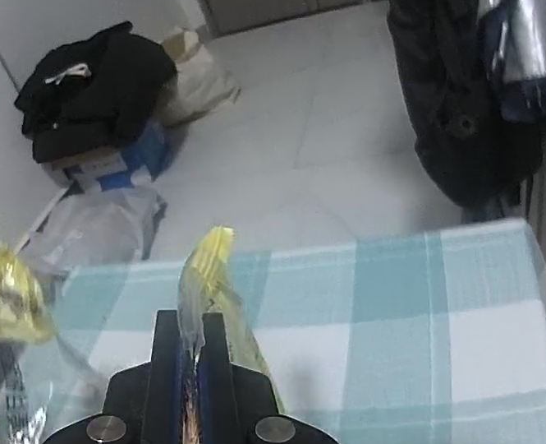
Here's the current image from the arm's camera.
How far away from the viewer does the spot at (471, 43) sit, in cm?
approximately 47.1cm
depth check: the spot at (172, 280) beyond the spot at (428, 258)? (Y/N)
Y
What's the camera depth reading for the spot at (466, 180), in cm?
approximately 57.7cm
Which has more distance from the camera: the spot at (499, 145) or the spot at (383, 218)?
the spot at (383, 218)
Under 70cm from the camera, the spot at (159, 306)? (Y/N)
Y
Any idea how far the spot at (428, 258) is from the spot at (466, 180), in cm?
approximately 23.9cm
